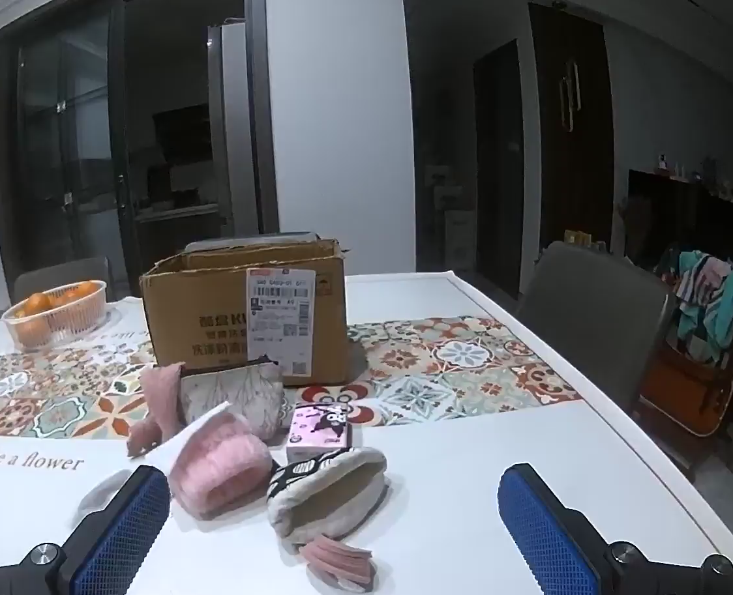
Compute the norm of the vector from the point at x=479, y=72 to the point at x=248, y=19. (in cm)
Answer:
about 254.2 centimetres
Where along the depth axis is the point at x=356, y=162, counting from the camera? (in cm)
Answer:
about 164.0 centimetres
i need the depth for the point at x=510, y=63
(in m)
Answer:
about 2.648 metres
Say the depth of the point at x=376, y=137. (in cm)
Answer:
about 161.8 centimetres
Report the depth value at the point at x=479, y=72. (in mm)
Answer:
about 3216 millimetres
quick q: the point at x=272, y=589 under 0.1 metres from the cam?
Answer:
no
